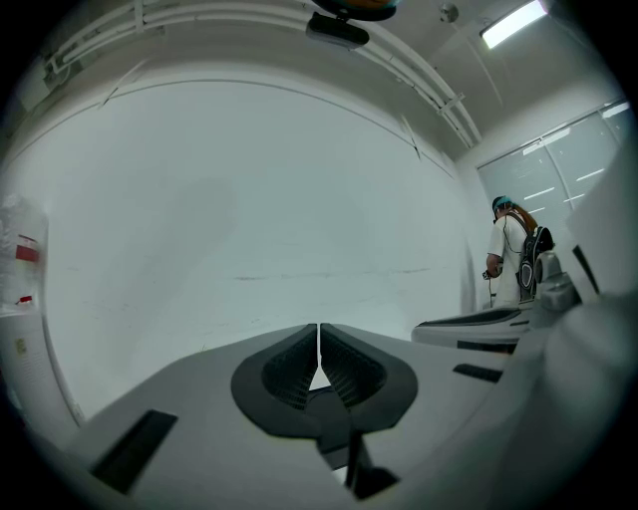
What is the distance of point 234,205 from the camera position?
1.449ft

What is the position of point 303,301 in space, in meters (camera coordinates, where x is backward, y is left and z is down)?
(-0.479, 0.050, 0.157)

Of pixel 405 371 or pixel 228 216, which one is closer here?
pixel 405 371

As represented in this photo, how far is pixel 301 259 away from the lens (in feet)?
1.634

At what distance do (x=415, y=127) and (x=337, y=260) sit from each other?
1.995 metres

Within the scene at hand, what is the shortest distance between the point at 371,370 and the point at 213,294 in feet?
1.527

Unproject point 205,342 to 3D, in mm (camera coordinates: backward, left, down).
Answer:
(-345, 334, 263)

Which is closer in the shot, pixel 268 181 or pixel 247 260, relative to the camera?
pixel 247 260

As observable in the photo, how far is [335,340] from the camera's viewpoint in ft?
0.284

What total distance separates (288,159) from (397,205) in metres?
0.594

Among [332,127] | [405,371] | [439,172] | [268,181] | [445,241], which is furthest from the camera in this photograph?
[439,172]

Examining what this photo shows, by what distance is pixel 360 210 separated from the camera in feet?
2.073

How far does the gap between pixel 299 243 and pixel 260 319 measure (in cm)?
27.3

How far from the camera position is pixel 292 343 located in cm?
8.0

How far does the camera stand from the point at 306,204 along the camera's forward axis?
0.539 meters

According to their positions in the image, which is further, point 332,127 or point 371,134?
point 371,134

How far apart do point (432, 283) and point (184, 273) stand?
1151mm

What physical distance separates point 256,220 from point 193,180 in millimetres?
272

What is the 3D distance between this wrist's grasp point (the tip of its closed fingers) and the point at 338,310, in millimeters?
441

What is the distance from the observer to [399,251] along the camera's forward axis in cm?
68.6

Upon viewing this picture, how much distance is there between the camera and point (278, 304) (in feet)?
1.470

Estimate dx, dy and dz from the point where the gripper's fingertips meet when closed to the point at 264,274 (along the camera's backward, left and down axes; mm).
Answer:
(-337, 175, 11)

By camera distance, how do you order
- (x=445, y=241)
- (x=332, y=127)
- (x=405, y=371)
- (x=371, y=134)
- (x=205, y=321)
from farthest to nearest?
(x=445, y=241), (x=371, y=134), (x=332, y=127), (x=205, y=321), (x=405, y=371)

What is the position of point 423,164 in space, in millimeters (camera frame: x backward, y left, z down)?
(-1023, -888, -758)

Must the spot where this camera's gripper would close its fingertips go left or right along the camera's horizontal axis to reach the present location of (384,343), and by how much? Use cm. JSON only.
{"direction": "right", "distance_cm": 3.0}

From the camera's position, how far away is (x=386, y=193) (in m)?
0.726

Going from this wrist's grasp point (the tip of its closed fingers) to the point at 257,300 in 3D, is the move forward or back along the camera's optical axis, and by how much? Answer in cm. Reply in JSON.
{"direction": "forward", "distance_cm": 31.7}
